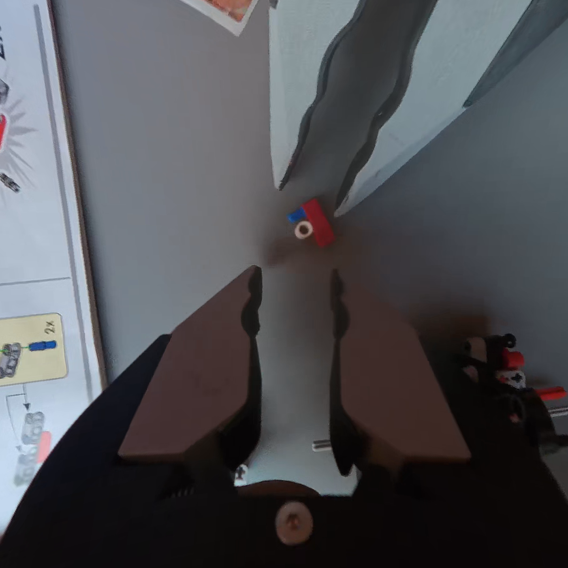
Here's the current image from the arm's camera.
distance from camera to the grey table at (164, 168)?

0.158 meters

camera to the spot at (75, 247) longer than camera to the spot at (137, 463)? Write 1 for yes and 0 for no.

1

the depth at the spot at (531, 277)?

0.170 meters

